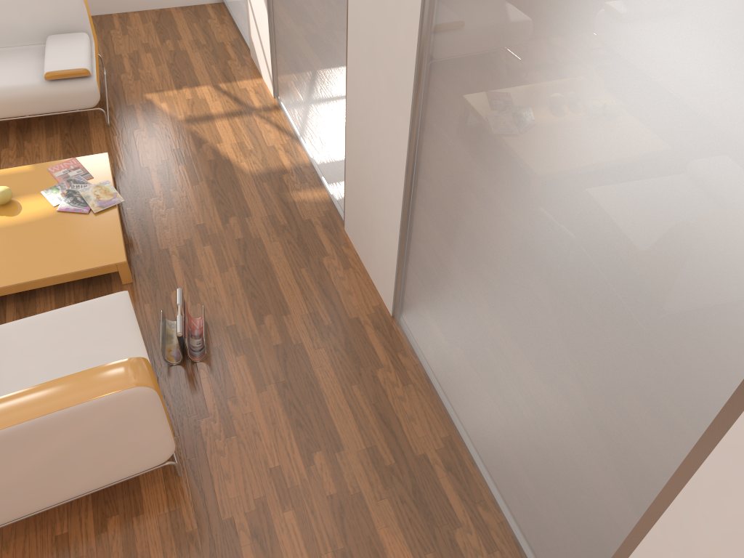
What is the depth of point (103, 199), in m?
3.515
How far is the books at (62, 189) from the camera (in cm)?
355.2
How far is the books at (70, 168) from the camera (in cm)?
366.8
